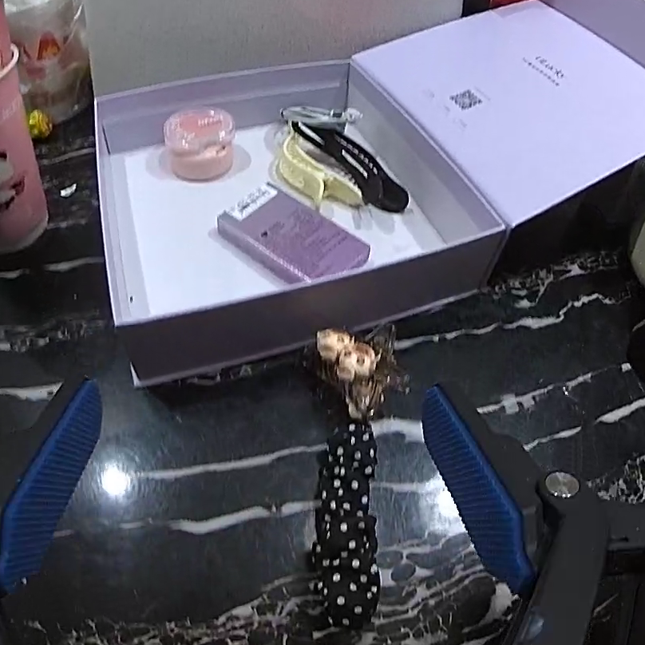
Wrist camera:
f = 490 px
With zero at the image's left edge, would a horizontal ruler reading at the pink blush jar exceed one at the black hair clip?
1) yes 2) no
2)
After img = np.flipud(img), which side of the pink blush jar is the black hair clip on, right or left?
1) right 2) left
1)
